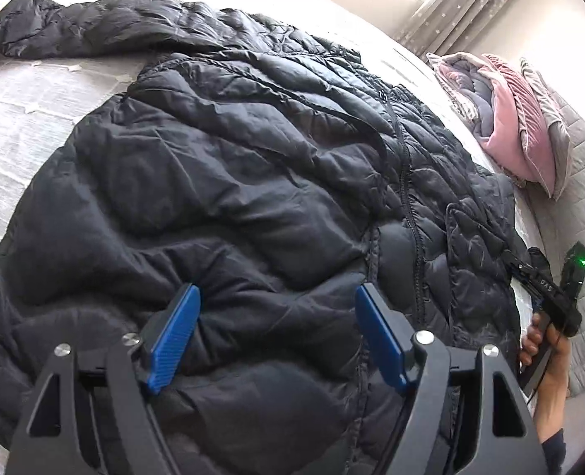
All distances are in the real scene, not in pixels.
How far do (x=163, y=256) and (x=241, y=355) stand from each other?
59 millimetres

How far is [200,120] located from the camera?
5.61 inches

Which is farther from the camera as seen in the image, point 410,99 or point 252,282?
point 410,99

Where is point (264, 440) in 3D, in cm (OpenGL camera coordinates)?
(-1.1, -9.3, -8.7)

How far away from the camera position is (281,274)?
0.127 metres

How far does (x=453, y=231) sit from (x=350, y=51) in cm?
35.0

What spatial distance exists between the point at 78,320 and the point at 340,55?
46.0 cm

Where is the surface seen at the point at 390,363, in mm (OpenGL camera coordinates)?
(33, -41, -72)

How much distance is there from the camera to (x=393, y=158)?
0.226m

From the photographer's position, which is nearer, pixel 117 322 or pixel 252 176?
pixel 117 322

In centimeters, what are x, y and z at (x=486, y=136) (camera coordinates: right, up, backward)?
(70.3, 34.4, -65.5)

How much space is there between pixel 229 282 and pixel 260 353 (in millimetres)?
37

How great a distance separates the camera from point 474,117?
26.67 inches

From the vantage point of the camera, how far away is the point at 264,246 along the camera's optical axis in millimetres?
129

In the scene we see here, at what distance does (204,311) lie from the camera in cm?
10.7

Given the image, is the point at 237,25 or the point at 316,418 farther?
the point at 237,25

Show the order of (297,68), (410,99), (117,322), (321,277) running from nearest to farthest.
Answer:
1. (117,322)
2. (321,277)
3. (297,68)
4. (410,99)

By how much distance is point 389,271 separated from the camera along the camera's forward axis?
162mm

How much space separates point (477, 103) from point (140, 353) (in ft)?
3.676

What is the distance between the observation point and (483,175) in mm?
382

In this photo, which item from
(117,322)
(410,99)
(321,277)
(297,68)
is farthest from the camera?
(410,99)

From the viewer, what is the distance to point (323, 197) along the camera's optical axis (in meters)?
0.157

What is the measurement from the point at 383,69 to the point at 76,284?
26.06 inches
